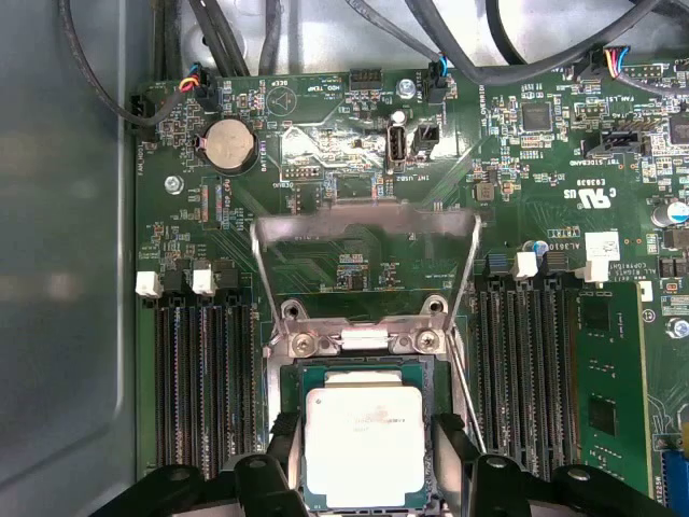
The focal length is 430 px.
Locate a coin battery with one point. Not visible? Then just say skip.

(228,143)

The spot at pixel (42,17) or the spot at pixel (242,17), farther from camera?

the spot at pixel (242,17)

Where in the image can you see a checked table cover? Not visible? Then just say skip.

skip

